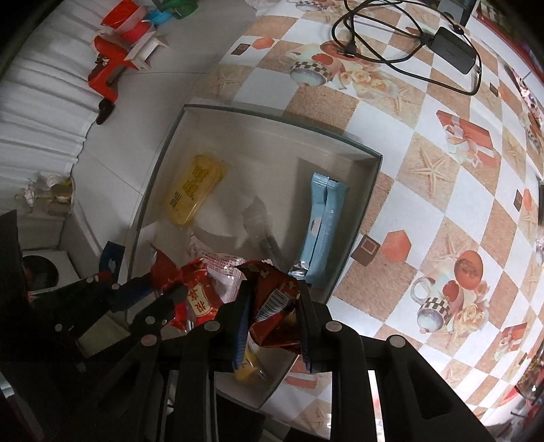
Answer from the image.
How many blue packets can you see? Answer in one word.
One
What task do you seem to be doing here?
Moving packets in or out of a bin
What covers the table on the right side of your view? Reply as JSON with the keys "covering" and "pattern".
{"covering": "tablecloth", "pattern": "checkered with flowers, cups and starfish"}
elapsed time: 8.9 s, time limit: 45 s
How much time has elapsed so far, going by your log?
8.9 s
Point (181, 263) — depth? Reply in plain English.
0.259 metres, roughly.
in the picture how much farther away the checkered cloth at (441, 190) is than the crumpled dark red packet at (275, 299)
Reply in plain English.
About 0.085 metres.
